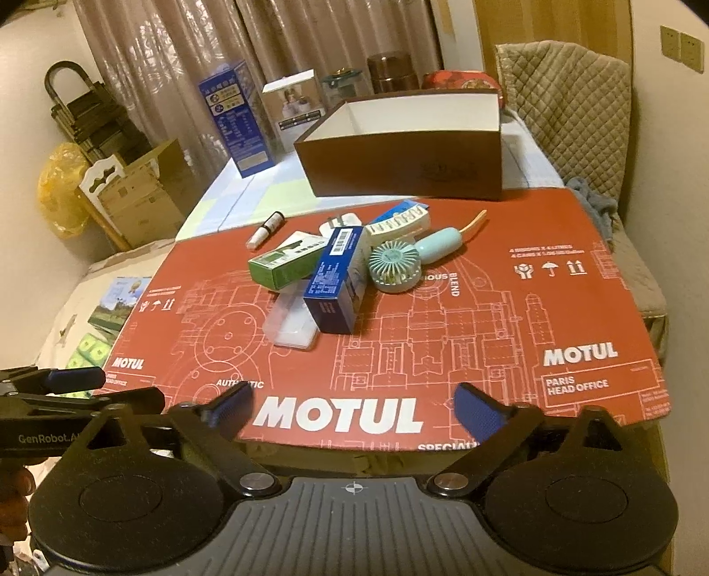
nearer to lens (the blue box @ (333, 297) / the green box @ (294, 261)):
blue box
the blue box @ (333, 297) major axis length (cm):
13.1
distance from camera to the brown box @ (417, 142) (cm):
43.5
